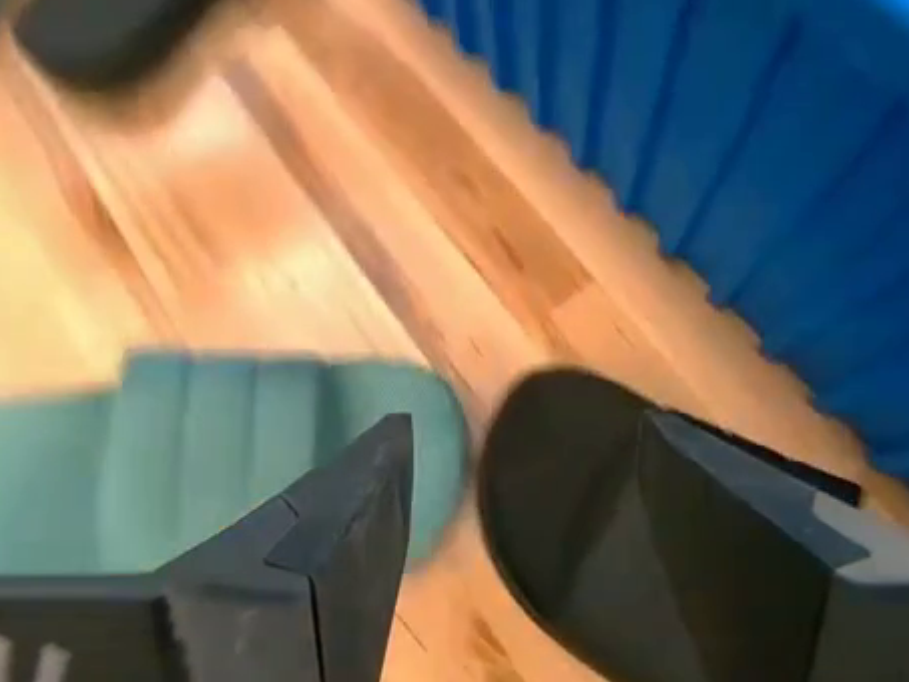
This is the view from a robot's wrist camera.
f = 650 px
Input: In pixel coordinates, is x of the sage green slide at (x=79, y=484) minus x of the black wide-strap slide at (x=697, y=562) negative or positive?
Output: Negative
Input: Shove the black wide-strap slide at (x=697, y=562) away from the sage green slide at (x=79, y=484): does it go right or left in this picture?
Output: Right
